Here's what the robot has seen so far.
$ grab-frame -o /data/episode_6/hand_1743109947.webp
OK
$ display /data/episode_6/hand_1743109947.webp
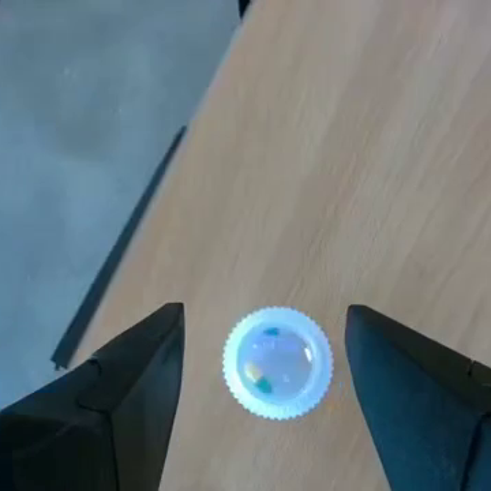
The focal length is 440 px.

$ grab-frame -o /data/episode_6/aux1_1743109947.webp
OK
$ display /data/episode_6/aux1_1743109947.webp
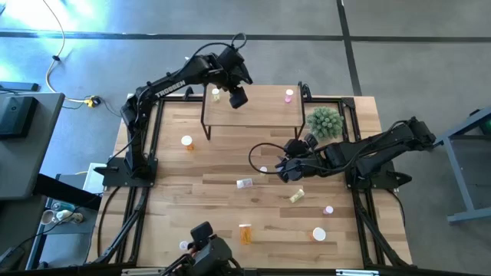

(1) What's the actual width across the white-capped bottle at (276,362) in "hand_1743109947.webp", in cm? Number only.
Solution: 4.5
